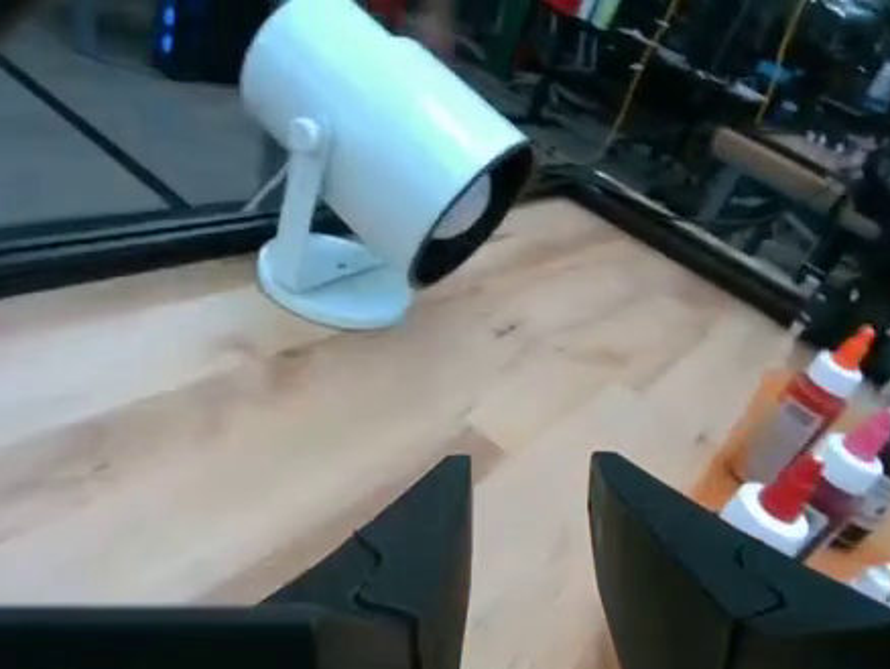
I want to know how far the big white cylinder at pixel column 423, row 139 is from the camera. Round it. around 0.34 m
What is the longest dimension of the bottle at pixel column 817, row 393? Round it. around 0.12 m
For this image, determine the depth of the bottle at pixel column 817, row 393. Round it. around 0.39 m
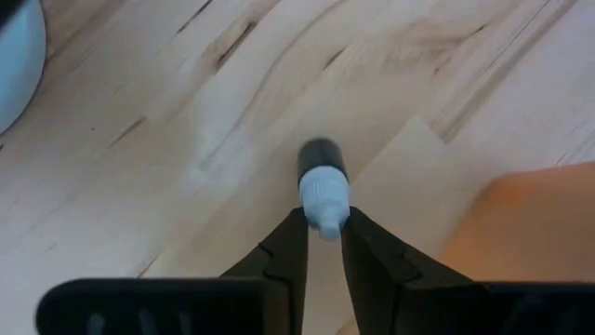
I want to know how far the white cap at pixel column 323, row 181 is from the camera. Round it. around 0.10 m
